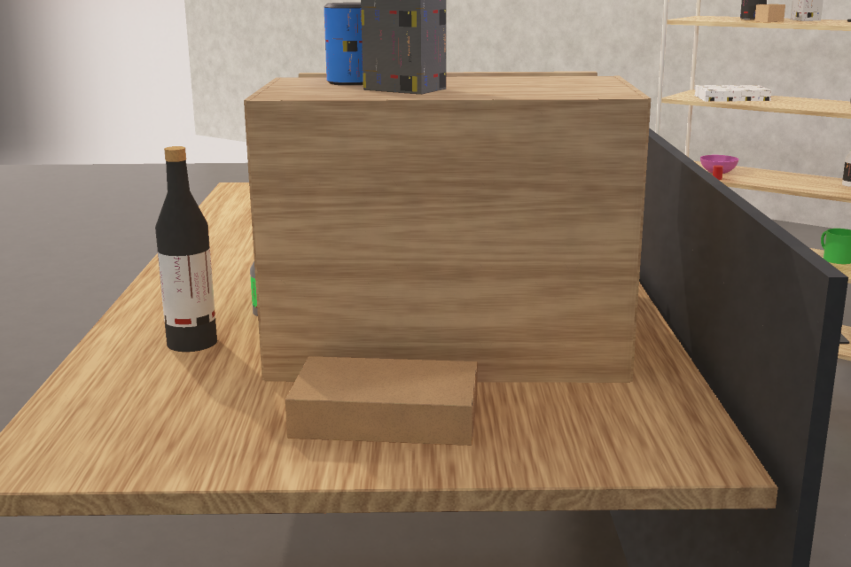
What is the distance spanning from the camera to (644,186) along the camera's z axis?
4.162ft

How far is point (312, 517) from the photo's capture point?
7.141ft

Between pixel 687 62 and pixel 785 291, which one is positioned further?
pixel 687 62

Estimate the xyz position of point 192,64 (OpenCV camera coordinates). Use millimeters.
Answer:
(-1589, -1498, 6700)

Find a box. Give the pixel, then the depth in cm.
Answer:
(384,400), 118.0 cm

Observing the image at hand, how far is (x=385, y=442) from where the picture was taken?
1.19m

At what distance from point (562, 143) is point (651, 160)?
0.56 metres

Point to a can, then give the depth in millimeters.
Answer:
(343,43), 1358 millimeters

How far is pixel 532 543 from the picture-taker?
2075mm

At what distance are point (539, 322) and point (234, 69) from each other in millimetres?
5531

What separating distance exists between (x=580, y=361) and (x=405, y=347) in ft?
0.79

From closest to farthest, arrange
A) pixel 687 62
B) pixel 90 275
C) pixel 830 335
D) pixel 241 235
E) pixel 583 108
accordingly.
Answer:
1. pixel 830 335
2. pixel 583 108
3. pixel 241 235
4. pixel 90 275
5. pixel 687 62

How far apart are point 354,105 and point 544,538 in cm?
119.9

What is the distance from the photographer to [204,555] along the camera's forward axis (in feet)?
6.70

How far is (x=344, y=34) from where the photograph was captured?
53.29 inches

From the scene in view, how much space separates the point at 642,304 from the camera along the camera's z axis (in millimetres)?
1654

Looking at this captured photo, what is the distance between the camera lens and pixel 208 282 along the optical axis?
57.53 inches

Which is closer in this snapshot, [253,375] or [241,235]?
[253,375]

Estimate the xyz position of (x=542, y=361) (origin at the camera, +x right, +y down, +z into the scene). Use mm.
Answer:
(160, 108, 1346)
